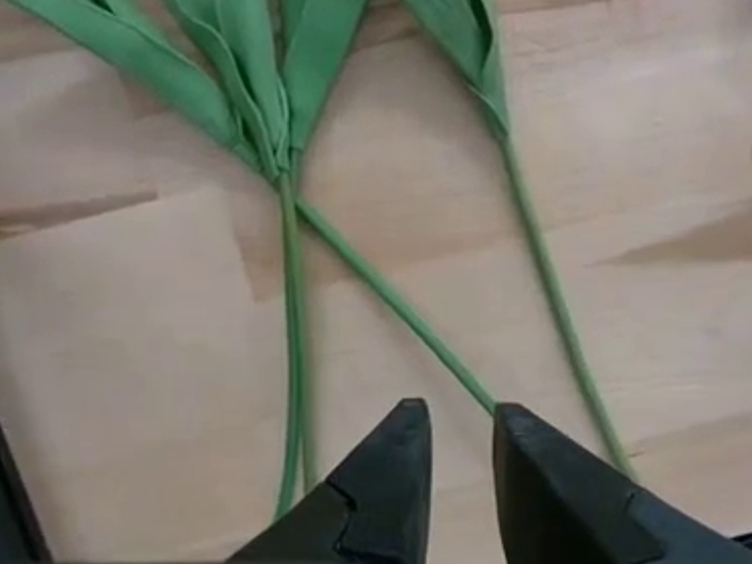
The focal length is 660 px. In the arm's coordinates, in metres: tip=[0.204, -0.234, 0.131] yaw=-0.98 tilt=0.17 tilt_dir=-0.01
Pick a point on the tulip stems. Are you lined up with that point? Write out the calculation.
Tulip stems: at (401, 312)
Going straight down, the gripper lands at: (403, 297)
Gap right in the image ≈ -0.001 m
Gap up in the image ≈ -0.005 m
Image right, in the arm's axes = (cos(yaw), sin(yaw)) = (cos(-0.98), sin(-0.98)) = (0.557, -0.830)
Image up, in the arm's axes = (-sin(yaw), cos(yaw)) = (0.830, 0.557)
Move = gap right × image right + gap up × image up = -0.001 × (0.557, -0.830) + (-0.005) × (0.830, 0.557) = (-0.005, -0.002) m
Target = tip + move = (0.204, -0.234) + (-0.005, -0.002) = (0.199, -0.236) m
Distance to move = √((-0.005)² + (-0.002)²) = 0.005 m
Lined up (within 0.02 m)? 0.005 < 0.02, so yes
